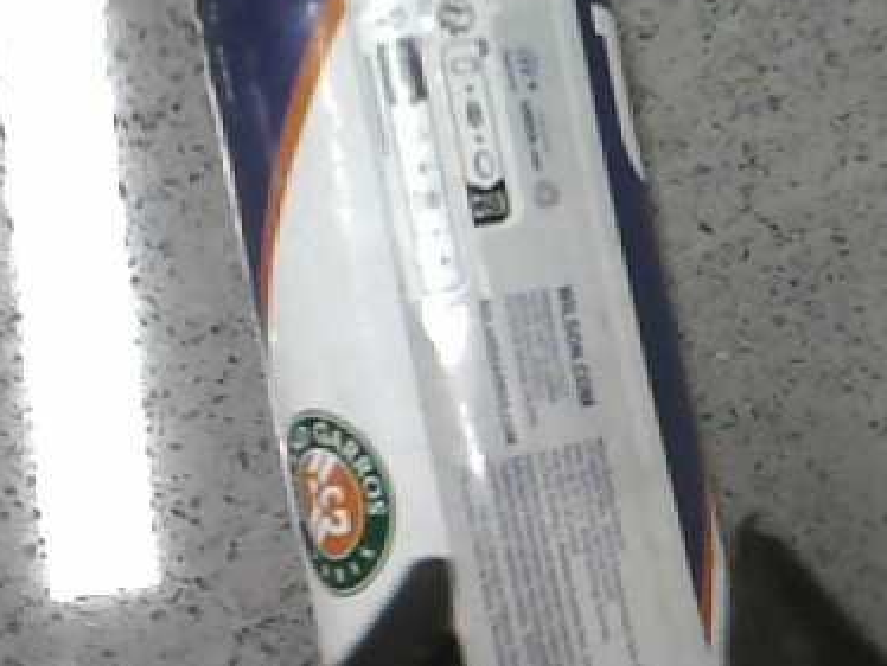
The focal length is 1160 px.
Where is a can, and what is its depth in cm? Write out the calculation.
Position in the image: (437, 176)
Opposite edges: (283, 438), (679, 362)
Apparent span = sqrt((679 - 283)**2 + (438 - 362)**2) = 403 px
True span ~ 6.6 cm
Depth = focal length * true span / apparent span = 1160 * 6.6 / 403 = 19.0 cm
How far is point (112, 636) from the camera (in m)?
0.229
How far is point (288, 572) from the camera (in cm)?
23.6
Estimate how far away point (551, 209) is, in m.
0.184
